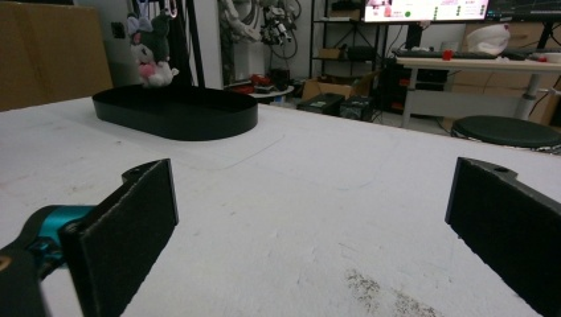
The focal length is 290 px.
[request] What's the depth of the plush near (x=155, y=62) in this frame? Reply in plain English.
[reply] The distance between the lens and the plush near (x=155, y=62) is 49.2 centimetres.
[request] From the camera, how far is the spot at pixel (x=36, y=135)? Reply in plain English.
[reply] The z-distance from the camera to the spot at pixel (x=36, y=135) is 38.0 centimetres.
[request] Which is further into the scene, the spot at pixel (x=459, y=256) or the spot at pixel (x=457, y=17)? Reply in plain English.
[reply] Out of the spot at pixel (x=459, y=256) and the spot at pixel (x=457, y=17), the one further from the camera is the spot at pixel (x=457, y=17).
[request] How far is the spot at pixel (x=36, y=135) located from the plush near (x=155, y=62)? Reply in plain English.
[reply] In the real scene, the spot at pixel (x=36, y=135) and the plush near (x=155, y=62) are separated by 20.7 centimetres, point to point.
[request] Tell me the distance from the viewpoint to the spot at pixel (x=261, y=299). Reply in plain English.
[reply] From where the picture was taken, the spot at pixel (x=261, y=299) is about 15.3 centimetres away.
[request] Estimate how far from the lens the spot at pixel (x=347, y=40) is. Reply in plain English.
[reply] In camera coordinates, the spot at pixel (x=347, y=40) has a depth of 298.7 centimetres.
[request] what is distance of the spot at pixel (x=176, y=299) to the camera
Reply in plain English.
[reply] The spot at pixel (x=176, y=299) is at a depth of 15.3 centimetres.
